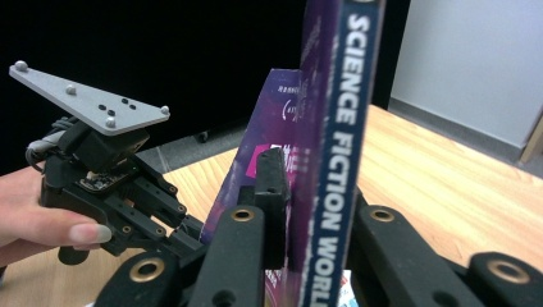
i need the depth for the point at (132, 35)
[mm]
1059
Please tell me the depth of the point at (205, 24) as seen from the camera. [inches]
46.6
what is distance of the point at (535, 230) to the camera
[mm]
285
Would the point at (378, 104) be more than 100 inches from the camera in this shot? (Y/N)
N
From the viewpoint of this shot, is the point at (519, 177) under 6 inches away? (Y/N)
N
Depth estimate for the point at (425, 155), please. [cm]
40.5
